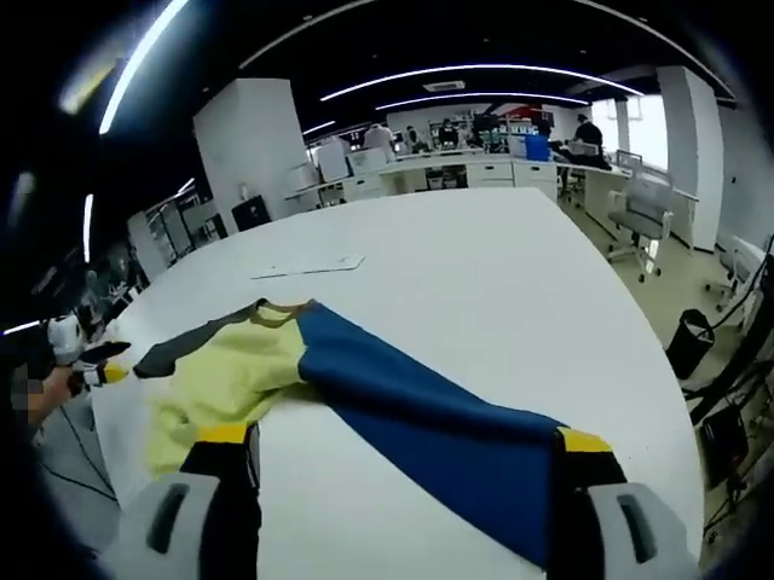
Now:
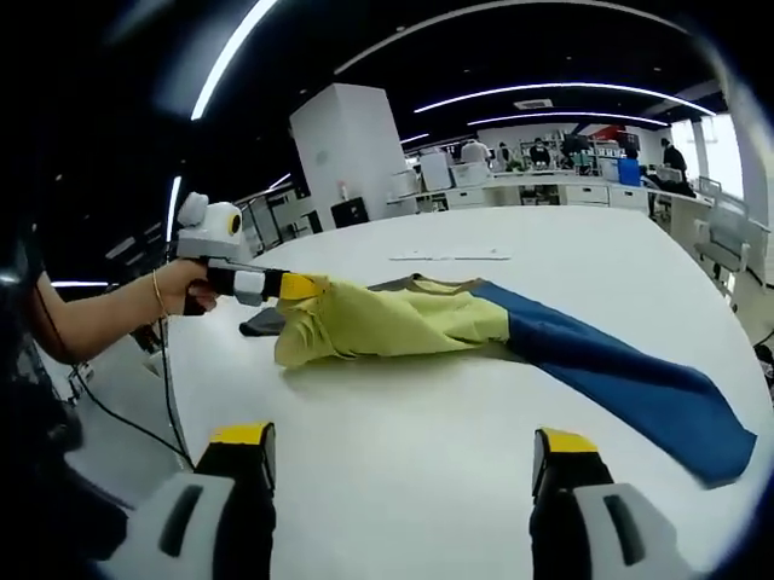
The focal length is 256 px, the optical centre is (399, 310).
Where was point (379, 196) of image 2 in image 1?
[277, 192]
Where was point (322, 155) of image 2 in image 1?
[222, 155]
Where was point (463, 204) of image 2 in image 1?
[360, 193]
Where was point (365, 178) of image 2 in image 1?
[264, 175]
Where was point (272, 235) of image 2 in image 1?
[184, 240]
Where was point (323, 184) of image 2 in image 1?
[224, 186]
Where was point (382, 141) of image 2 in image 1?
[283, 135]
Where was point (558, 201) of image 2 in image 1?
[465, 179]
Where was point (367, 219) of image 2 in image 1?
[267, 218]
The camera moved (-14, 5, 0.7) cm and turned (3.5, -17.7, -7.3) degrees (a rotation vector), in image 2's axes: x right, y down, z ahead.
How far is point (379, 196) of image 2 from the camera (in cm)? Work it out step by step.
In image 1: (277, 192)
Lens distortion: too large to triangulate
Estimated depth ≈ 273.2 cm
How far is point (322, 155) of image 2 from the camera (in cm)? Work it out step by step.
In image 1: (222, 155)
Lens distortion: too large to triangulate
Estimated depth ≈ 260.6 cm
